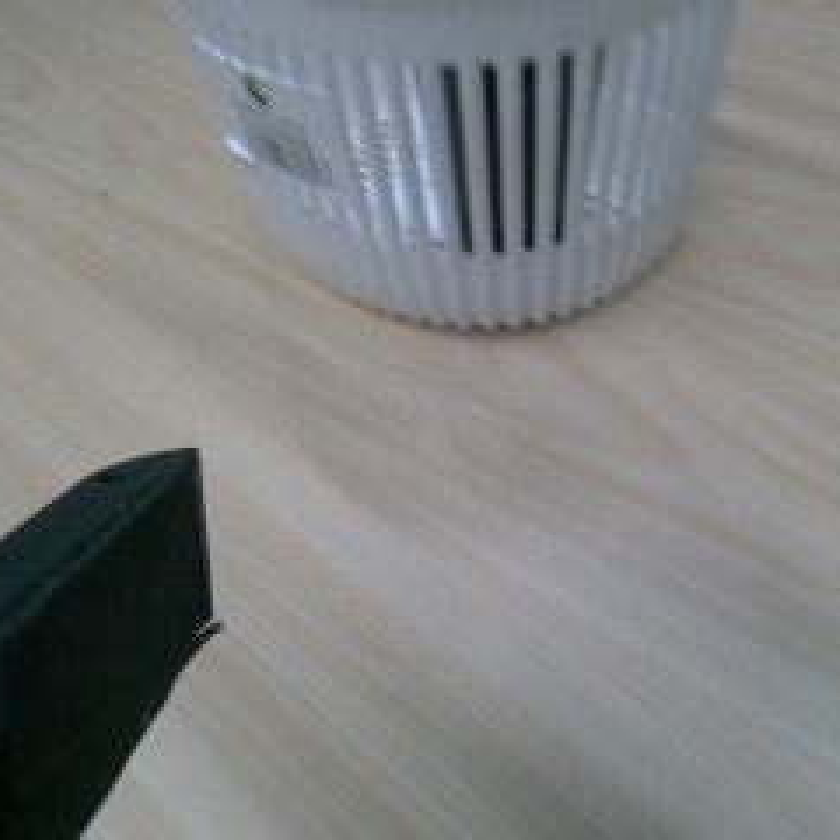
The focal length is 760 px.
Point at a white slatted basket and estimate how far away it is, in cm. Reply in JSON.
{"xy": [463, 134], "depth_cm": 16.6}
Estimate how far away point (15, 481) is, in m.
0.198
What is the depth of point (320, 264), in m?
0.222
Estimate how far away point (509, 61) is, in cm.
15.2
